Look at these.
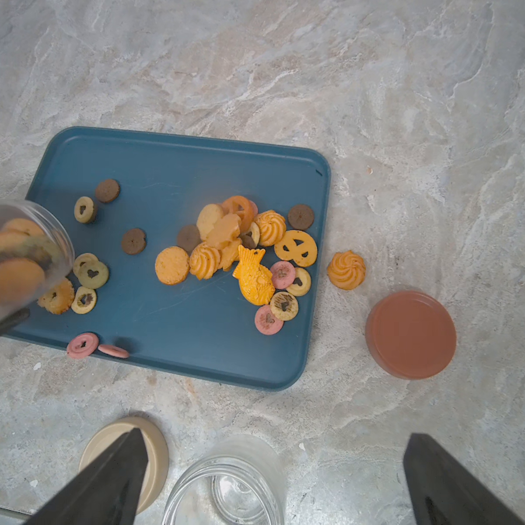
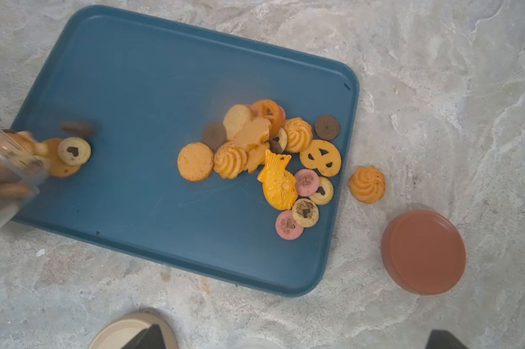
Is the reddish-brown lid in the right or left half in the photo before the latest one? right
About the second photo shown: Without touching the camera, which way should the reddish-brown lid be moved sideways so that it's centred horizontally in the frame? left
